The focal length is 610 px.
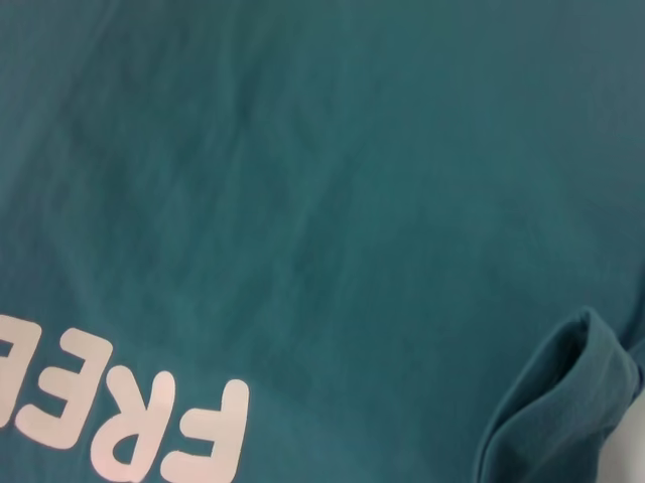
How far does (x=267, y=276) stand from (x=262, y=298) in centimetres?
1.2

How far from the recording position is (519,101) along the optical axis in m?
0.321

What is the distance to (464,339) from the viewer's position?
274 millimetres

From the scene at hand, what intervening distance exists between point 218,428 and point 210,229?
0.330 ft

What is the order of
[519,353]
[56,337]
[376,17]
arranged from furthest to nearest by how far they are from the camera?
[376,17] > [56,337] > [519,353]

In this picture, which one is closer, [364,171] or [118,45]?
[364,171]

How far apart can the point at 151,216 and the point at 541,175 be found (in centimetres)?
20.2

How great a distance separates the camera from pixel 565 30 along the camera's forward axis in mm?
334

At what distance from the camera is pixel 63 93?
373mm

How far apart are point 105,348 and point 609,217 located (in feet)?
0.815

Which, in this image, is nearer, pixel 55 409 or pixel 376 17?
pixel 55 409

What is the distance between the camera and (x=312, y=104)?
1.119ft

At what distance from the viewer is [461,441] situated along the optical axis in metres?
0.257

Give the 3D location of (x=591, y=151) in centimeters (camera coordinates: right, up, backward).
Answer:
(12.9, 4.5, -30.2)

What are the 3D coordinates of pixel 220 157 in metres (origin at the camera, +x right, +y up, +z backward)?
(-0.060, 0.048, -0.336)

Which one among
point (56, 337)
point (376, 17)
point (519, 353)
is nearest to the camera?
point (519, 353)

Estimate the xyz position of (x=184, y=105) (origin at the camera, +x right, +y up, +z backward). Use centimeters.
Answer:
(-8.3, 8.1, -35.5)

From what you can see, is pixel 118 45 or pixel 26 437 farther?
pixel 118 45

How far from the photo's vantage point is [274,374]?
0.281 m

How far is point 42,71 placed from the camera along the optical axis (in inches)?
15.09

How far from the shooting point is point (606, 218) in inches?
11.28

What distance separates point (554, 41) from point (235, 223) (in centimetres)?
19.8

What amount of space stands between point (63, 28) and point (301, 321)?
259 mm
